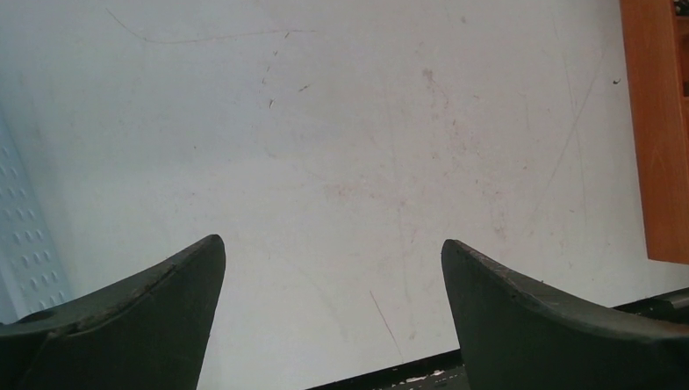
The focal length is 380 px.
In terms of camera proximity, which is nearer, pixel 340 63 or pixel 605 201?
pixel 340 63

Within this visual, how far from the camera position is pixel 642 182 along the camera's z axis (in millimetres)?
436

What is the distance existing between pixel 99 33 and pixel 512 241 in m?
0.41

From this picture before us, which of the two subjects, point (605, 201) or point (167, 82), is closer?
point (167, 82)

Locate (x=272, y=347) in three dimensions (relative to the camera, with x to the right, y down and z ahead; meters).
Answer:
(-0.061, 0.129, 0.315)

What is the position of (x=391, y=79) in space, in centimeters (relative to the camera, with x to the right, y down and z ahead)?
(4.4, -10.7, 35.4)

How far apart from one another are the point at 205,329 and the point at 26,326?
0.07 m

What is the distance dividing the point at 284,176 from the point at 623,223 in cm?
38.7

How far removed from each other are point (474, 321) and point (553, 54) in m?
0.40

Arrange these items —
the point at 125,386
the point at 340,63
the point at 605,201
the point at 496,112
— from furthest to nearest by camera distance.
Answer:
the point at 605,201
the point at 496,112
the point at 340,63
the point at 125,386

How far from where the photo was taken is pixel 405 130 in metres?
0.36

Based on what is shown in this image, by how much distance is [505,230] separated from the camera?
38.5 cm

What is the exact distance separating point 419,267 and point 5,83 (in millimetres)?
361

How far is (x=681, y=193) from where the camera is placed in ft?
1.31

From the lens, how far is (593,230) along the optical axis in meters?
0.42

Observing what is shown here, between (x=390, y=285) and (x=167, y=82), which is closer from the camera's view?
(x=167, y=82)

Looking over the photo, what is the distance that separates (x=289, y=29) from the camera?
0.33 metres

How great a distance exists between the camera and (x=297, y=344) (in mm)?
321

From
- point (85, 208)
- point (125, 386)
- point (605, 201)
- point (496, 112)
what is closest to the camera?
point (125, 386)

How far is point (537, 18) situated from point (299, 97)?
0.900 feet

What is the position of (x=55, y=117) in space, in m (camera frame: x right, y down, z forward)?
(-0.215, -0.058, 0.274)

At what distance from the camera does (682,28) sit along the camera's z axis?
0.41 m

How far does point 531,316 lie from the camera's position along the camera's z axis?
8.1cm
